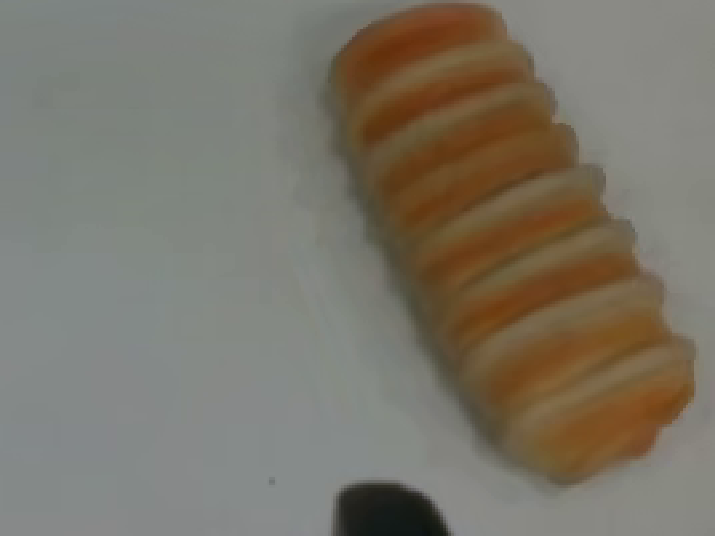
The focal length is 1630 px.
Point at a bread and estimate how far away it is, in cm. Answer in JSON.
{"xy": [540, 305], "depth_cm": 45.9}
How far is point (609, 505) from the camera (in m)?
0.478
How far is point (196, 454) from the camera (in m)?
0.484
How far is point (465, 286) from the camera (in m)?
0.468
